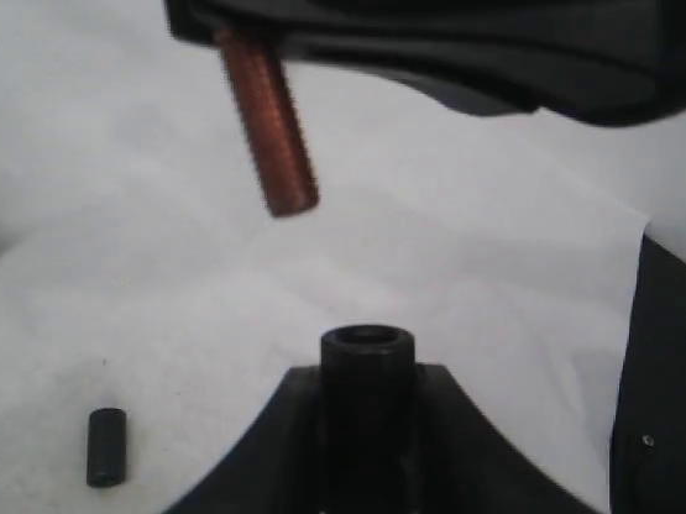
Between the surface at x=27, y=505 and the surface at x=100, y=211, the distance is 182 mm.
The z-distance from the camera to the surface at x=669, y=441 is 446 mm.
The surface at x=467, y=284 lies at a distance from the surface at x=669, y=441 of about 182 mm.
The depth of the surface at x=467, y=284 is 492 mm.
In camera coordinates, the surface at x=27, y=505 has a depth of 285 mm.
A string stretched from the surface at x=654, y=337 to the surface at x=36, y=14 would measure 573 mm.
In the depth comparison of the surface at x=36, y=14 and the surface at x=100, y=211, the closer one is the surface at x=100, y=211.
